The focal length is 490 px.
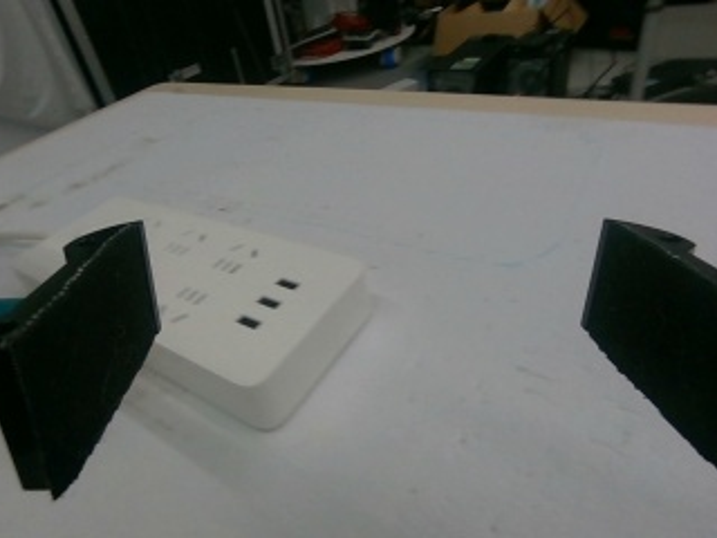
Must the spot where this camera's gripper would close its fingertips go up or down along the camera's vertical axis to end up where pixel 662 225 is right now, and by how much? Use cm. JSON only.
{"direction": "up", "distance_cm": 3.0}

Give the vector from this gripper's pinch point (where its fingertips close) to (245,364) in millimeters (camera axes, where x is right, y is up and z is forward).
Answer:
(-48, -32, 82)

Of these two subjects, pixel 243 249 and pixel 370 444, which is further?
pixel 243 249

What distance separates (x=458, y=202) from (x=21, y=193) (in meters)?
0.409

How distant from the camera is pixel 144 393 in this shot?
0.228m

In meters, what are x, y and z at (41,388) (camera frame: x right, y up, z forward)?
(-0.041, -0.016, 0.060)

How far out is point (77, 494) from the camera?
0.190 m

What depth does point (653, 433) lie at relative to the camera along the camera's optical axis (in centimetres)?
18.2

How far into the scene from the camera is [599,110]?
1.357 ft

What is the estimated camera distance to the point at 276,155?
0.424m

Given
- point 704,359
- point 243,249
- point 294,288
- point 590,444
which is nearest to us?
point 704,359

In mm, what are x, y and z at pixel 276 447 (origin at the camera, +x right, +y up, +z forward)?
(-33, -72, 196)

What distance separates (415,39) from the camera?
9.334 feet

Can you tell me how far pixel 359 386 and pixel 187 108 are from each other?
1.591ft

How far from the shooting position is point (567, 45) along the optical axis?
5.487ft

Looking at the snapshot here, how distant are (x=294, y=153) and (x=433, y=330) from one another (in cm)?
24.7

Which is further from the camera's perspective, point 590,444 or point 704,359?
point 590,444

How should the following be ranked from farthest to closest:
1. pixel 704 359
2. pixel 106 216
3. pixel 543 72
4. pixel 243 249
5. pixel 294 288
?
1. pixel 543 72
2. pixel 106 216
3. pixel 243 249
4. pixel 294 288
5. pixel 704 359

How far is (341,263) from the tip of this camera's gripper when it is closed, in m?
0.126

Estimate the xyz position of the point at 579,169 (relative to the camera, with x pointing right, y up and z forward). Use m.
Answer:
(0.147, 0.067, 0.333)

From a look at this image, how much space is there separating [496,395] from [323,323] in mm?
77

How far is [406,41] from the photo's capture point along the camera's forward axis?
2.819 metres

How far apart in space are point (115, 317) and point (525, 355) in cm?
18.0

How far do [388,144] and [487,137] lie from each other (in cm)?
7.9

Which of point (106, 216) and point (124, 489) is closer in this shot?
point (124, 489)

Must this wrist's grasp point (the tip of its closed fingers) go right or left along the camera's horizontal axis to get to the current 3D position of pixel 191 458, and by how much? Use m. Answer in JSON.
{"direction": "left", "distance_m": 0.072}

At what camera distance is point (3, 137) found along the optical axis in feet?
5.317
